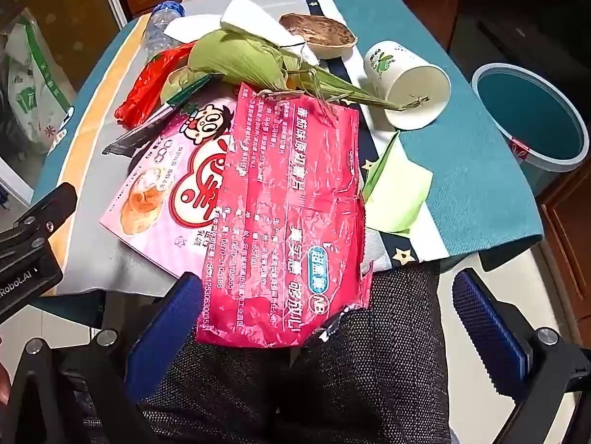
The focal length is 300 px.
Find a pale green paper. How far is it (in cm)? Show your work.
Position in the image: (398, 194)
Endpoints: (373, 186), (426, 198)
Span in pixels = sqrt((426 - 373)^2 + (198 - 186)^2) = 54 px
True span ≈ 4.6 cm
Depth = focal length * true span / span in pixels = 300 * 4.6 / 54 = 25.6 cm
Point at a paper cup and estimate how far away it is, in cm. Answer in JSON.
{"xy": [398, 75], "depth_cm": 24.1}
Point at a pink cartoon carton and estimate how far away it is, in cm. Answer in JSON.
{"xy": [164, 210], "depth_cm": 19.2}
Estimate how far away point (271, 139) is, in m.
0.21
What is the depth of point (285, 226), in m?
0.20
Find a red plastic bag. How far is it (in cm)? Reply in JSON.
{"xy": [286, 239], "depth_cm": 19.6}
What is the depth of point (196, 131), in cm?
23.0
